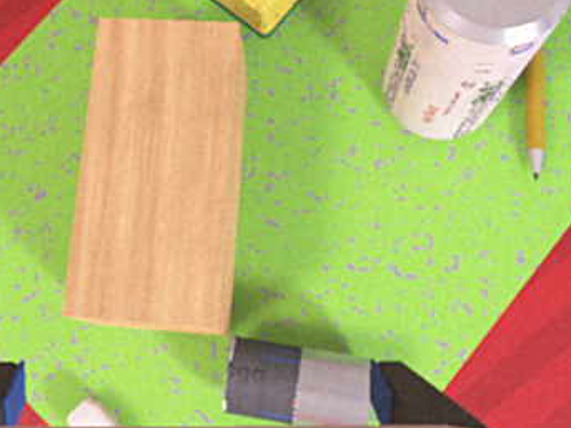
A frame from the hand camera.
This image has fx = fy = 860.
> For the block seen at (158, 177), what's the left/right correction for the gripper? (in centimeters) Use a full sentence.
In the left-right direction, the block seen at (158, 177) is displaced from the claw by 1.6 centimeters to the left.
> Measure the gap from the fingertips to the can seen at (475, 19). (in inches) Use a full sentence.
The can seen at (475, 19) lies roughly 7.2 inches from the fingertips.
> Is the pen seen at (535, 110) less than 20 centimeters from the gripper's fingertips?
No
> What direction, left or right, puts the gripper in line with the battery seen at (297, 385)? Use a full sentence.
To bring the tool in line with the battery seen at (297, 385), nudge it right.
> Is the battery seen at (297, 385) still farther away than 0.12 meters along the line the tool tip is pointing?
Yes
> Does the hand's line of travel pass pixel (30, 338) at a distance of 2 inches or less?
No
